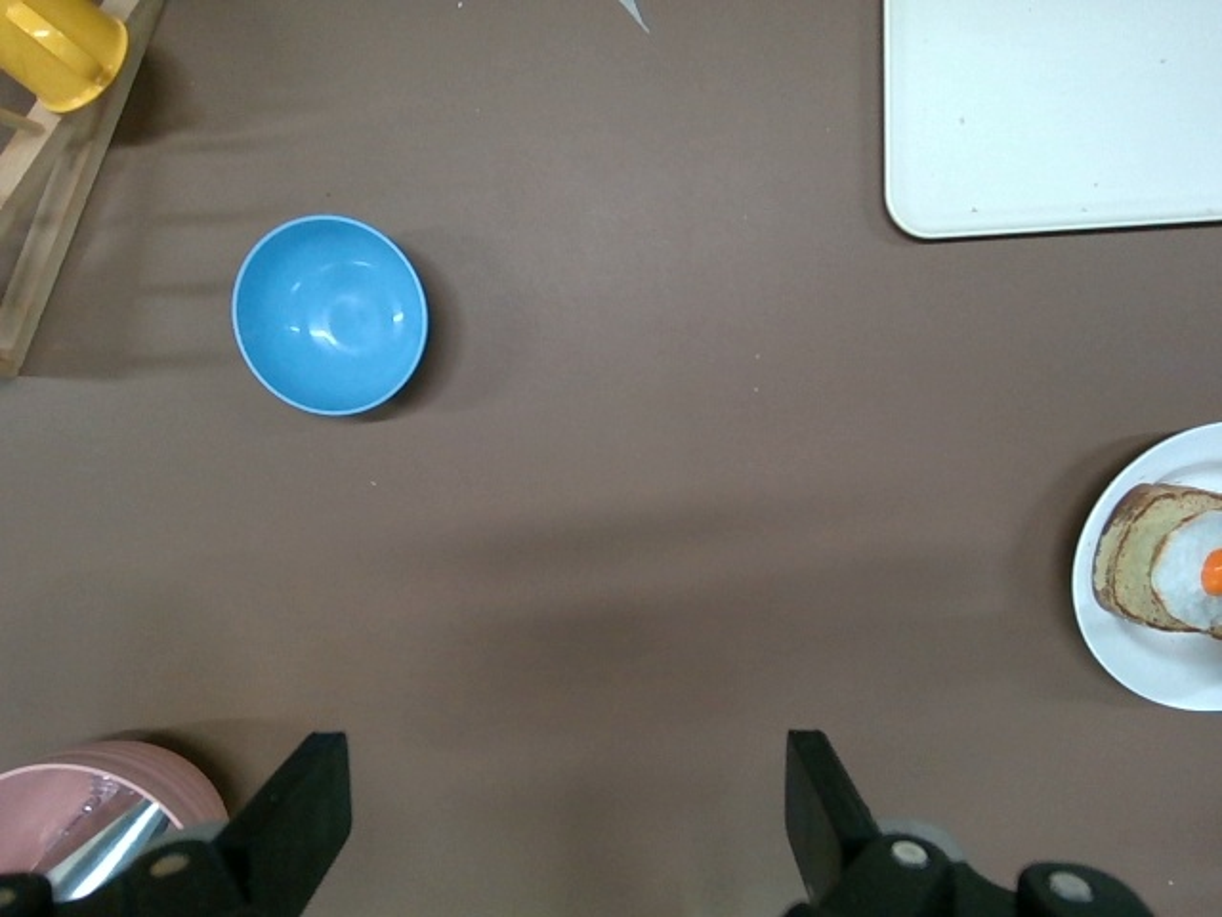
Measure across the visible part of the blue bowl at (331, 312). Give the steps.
True size ≈ 13.7 cm
Edges: (330, 216), (330, 415)
Size in pixels = 415 - 216 = 199 px
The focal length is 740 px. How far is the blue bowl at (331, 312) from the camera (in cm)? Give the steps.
Distance from the camera = focal length * true size / size in pixels = 740 * 13.7 / 199 = 50.9 cm
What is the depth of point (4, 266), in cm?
53.9
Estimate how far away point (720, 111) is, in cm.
52.9
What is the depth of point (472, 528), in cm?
58.0
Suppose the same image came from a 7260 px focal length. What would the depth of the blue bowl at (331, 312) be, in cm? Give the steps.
Distance from the camera = focal length * true size / size in pixels = 7260 * 13.7 / 199 = 499.8 cm
